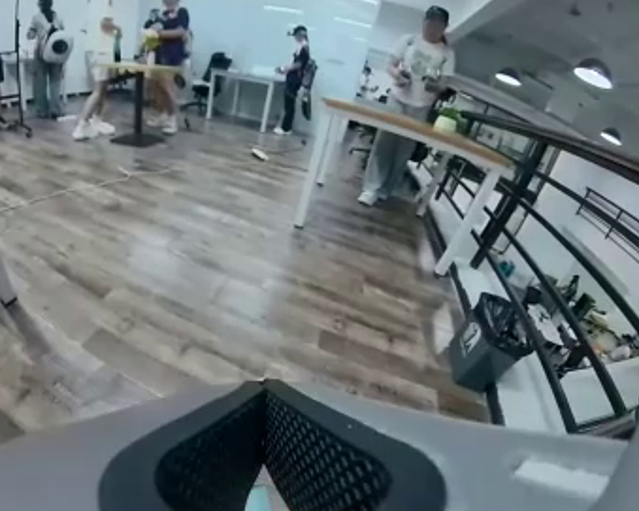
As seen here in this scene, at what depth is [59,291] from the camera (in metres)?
0.779

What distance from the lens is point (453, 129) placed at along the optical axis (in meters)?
1.632

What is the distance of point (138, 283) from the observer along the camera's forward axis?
3.151ft

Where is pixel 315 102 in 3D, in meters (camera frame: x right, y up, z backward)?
(0.004, 2.431, -4.214)

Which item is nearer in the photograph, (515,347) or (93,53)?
(515,347)

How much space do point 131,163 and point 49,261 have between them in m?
1.253

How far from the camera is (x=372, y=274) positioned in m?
1.522

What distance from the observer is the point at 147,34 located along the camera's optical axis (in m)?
1.579

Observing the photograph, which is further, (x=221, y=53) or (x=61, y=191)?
(x=221, y=53)

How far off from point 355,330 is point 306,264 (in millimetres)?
424

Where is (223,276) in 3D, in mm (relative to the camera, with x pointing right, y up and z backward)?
(-406, -92, -1162)

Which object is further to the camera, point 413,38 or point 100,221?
point 413,38

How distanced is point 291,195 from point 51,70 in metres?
3.405

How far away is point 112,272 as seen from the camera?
950 millimetres

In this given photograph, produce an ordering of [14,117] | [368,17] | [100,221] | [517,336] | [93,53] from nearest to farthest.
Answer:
[517,336], [100,221], [93,53], [14,117], [368,17]

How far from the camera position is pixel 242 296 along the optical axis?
109.9 centimetres

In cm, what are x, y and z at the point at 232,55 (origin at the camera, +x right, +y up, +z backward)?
(-134.0, 337.4, -398.0)

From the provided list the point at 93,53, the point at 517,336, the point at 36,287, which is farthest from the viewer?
the point at 93,53

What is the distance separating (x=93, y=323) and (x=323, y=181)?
2.082 metres

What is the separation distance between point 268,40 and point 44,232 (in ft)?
14.642

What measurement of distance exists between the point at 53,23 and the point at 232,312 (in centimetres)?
410.2

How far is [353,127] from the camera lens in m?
4.753

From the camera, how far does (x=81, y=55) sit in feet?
9.958
